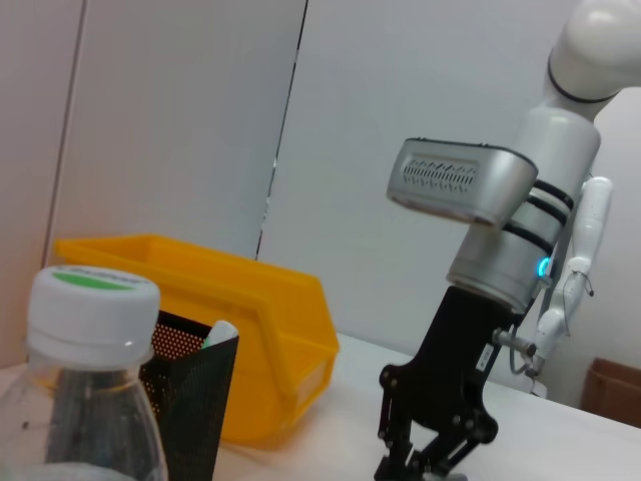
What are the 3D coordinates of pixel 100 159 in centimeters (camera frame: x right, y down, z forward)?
(-19.8, -7.8, 57.1)

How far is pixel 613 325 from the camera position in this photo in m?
2.485

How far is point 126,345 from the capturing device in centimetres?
15.6

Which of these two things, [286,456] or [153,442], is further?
[286,456]

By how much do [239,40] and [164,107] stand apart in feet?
0.532

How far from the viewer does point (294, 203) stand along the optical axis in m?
0.899

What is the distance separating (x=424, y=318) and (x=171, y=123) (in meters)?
0.420

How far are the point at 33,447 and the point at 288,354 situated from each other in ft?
1.341

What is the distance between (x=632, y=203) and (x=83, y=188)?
93.47 inches

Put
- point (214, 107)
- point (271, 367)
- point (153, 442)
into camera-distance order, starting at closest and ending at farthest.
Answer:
point (153, 442)
point (271, 367)
point (214, 107)

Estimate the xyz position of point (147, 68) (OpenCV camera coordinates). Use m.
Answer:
(-0.163, -0.172, 0.603)

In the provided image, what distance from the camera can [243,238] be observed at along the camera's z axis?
2.869ft

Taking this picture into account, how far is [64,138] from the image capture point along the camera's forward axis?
0.527 metres

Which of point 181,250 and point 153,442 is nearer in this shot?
point 153,442

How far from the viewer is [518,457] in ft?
1.836

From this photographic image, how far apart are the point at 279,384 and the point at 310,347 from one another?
0.389 feet

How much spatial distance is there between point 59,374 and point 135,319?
0.022 metres

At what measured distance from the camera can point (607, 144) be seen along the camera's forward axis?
235.1 centimetres

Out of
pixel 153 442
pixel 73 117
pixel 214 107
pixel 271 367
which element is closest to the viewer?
pixel 153 442

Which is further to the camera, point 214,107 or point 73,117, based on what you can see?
point 214,107

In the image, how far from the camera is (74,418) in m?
0.154

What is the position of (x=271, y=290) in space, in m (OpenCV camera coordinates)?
(-0.039, 0.044, 0.571)

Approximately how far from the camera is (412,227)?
2.741 feet
